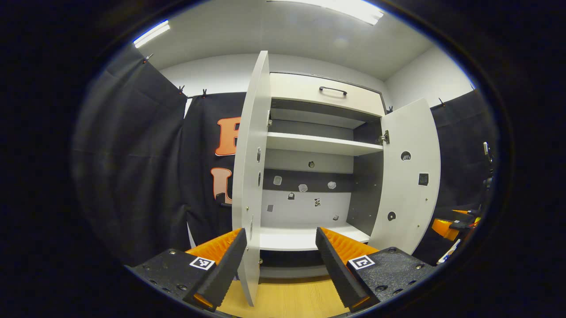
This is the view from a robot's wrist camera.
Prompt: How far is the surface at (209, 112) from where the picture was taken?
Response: 91.7 cm

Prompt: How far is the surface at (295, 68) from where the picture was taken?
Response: 135.2 cm

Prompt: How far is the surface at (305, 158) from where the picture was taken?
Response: 73.6 cm

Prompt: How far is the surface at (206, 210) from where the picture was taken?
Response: 87.2 cm

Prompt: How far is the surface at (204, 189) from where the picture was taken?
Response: 87.1 cm

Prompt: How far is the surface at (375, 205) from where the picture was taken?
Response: 48.4 cm

